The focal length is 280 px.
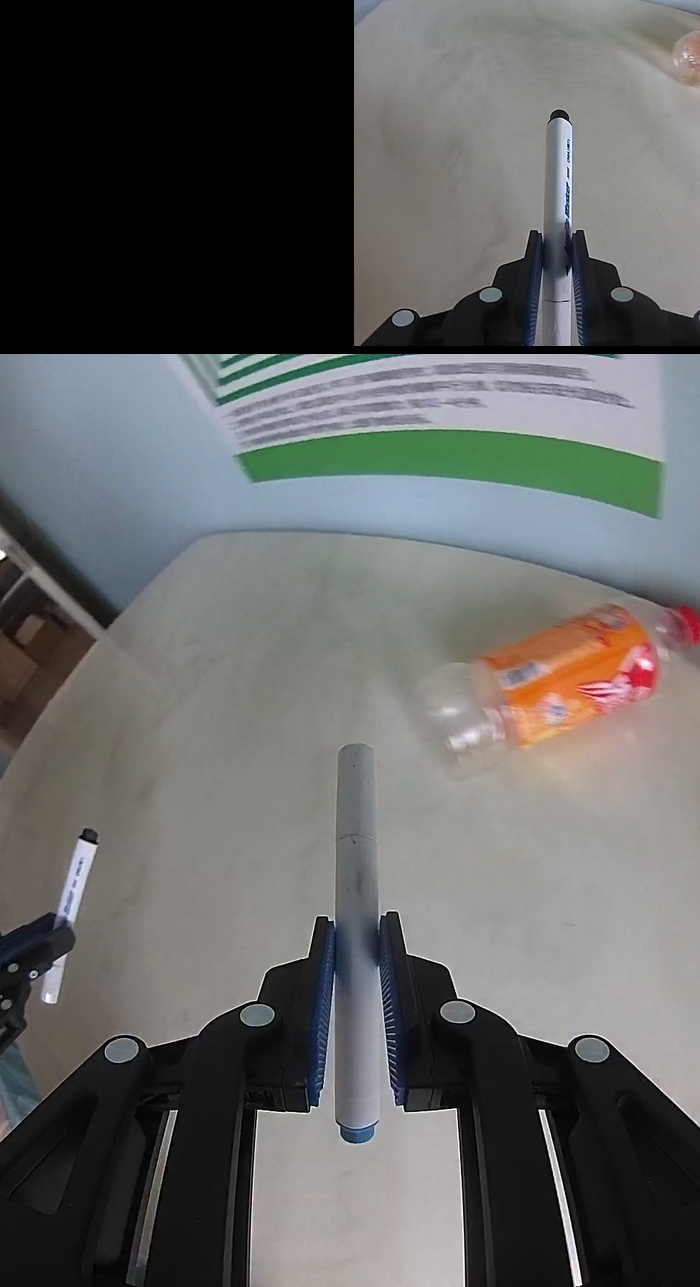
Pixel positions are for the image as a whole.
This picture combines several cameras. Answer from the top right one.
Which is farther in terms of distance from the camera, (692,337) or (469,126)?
(469,126)

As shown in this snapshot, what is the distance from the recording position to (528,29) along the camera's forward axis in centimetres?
35.2

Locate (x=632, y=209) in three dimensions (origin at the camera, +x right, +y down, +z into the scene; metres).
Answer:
(0.084, 0.029, 0.214)

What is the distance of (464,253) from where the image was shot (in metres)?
0.208

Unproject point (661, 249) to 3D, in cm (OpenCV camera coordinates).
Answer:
(10.3, 5.9, 19.5)

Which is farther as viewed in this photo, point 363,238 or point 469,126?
point 469,126

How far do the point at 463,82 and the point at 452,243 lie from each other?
0.598 feet

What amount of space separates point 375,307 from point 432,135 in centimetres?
16.9

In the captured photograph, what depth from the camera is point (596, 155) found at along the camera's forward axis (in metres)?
0.241

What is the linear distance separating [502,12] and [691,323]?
44.4 centimetres

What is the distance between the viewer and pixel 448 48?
1.133ft

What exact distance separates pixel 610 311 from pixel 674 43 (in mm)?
384

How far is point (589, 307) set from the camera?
0.071 metres

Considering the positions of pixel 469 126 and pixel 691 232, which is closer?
pixel 691 232

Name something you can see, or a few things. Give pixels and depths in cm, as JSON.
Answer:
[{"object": "black-tipped marker", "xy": [556, 210], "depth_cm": 12.1}, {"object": "worktop", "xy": [417, 164], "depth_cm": 25.3}]

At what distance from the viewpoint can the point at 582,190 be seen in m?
0.226

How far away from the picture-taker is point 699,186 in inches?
8.52

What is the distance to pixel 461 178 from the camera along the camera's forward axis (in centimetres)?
24.1
